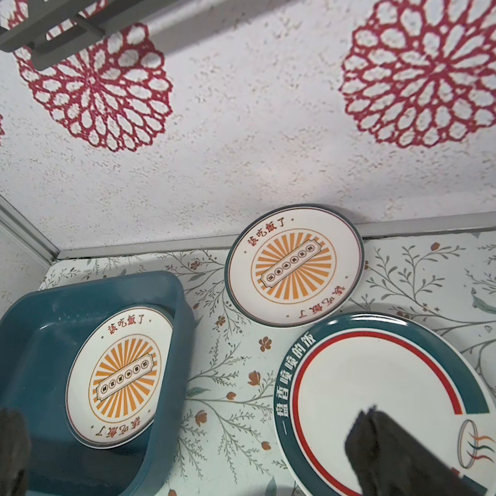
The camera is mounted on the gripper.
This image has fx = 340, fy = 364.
Hey, in this wrist-cam shot, is the thin-ringed plate at (293, 267) down or up from the red-and-teal rimmed plate at (365, 360)?
up

Is the width of the thin-ringed plate at (293, 267) over 30 cm? Reply YES or NO.
NO

